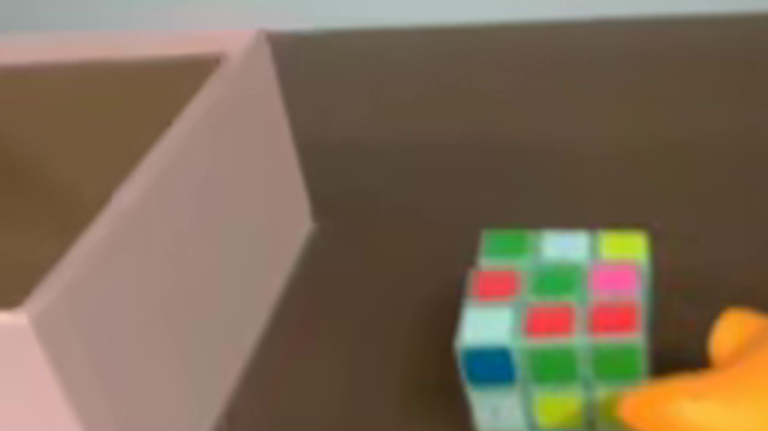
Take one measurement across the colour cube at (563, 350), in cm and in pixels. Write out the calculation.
Actual span ≈ 5.6 cm
Endpoints: (459, 352), (646, 349)
Apparent span = √((646 - 459)² + (352 - 349)²) = 187 px
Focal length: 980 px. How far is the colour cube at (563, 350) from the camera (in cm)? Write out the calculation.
Depth = focal length · actual span / apparent span = 980 · 5.6 / 187 = 29.3 cm
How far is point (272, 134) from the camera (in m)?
0.416
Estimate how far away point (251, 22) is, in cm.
67.6
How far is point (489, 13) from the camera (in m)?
0.643
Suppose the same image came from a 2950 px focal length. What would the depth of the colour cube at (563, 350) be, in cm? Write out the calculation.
Depth = focal length · actual span / apparent span = 2950 · 5.6 / 187 = 88.3 cm
